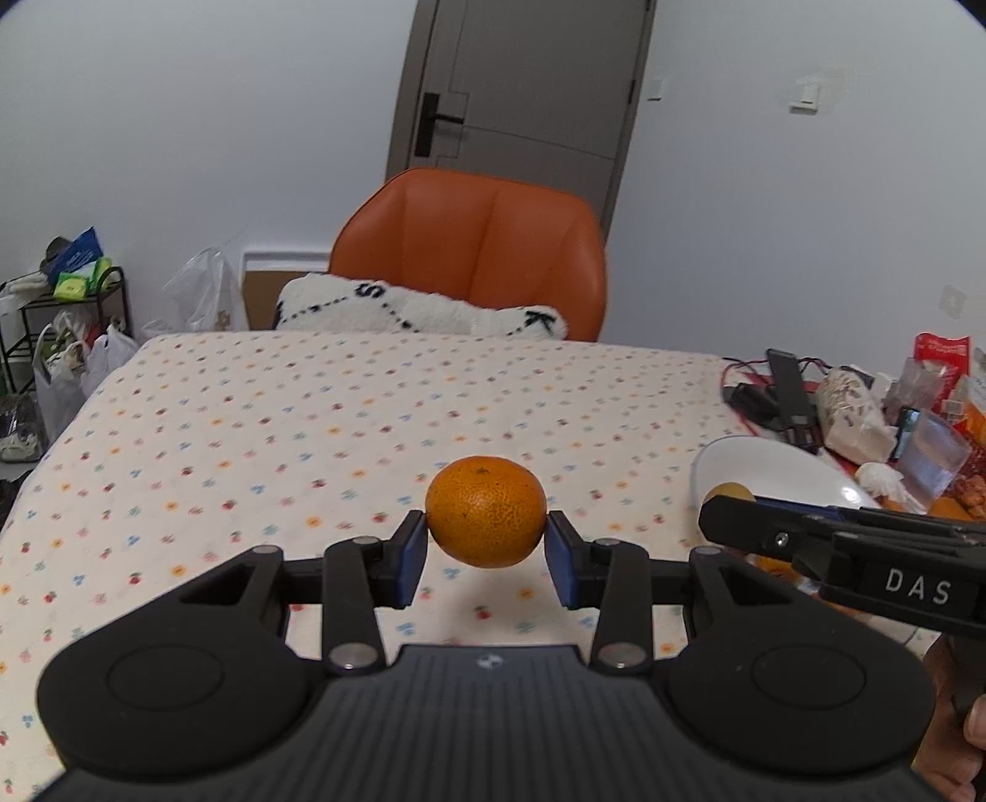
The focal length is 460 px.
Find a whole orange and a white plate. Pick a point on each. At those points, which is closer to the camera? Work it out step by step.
Whole orange: at (484, 505), depth: about 14.2 cm
White plate: at (771, 469), depth: about 31.3 cm
Comparison: 14.2 < 31.3
Closer: whole orange
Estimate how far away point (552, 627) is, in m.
0.205
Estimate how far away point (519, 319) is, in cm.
69.8
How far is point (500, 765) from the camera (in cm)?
4.0
